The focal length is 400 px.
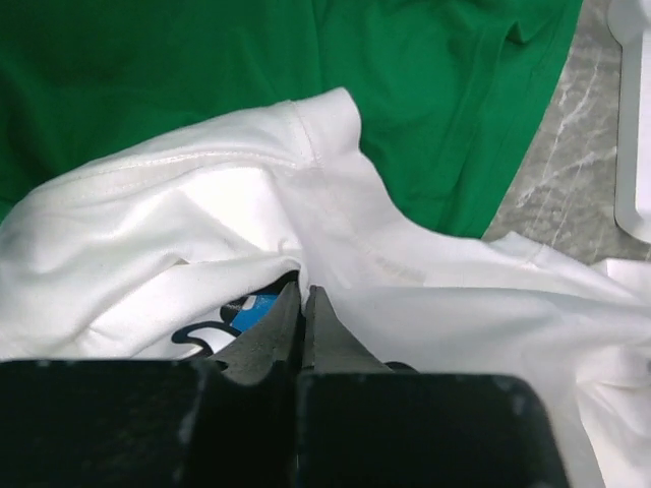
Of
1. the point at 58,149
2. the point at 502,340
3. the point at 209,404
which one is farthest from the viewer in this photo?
the point at 58,149

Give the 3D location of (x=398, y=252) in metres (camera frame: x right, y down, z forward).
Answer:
(0.040, 0.003, 0.214)

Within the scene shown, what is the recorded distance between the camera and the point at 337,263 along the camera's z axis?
0.192 meters

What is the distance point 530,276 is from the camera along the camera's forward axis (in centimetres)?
24.8

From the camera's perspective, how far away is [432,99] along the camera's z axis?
0.281 meters

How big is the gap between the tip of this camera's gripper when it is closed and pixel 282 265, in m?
0.015

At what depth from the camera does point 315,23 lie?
258 mm

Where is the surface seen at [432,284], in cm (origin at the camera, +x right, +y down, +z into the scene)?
(6.1, 2.1, 22.5)

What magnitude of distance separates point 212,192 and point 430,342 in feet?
0.443

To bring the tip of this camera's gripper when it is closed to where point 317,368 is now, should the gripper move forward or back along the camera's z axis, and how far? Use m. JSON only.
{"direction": "back", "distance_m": 0.116}

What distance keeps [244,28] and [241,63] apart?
0.067 feet

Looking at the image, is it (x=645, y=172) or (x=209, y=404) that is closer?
(x=209, y=404)

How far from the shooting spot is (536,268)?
0.249 metres

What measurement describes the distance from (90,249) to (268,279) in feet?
0.241

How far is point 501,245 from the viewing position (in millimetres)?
261

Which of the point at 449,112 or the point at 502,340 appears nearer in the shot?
the point at 502,340

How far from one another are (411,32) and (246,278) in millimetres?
233

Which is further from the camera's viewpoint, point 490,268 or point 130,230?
point 490,268

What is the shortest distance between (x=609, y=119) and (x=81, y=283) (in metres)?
0.373

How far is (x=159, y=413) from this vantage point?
3.1cm

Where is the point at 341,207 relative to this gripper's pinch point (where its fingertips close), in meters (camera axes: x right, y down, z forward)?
(0.014, -0.036, 0.035)

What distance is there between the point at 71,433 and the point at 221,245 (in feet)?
0.431

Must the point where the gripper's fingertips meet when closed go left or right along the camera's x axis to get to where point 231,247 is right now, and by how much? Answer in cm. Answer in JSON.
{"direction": "left", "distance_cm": 3.1}

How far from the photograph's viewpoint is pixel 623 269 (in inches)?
11.20

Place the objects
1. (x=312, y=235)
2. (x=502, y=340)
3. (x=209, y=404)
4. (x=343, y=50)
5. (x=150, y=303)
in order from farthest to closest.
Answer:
(x=343, y=50), (x=502, y=340), (x=312, y=235), (x=150, y=303), (x=209, y=404)

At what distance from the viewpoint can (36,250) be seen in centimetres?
16.1

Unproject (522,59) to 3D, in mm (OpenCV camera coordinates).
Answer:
(150, -141, 298)
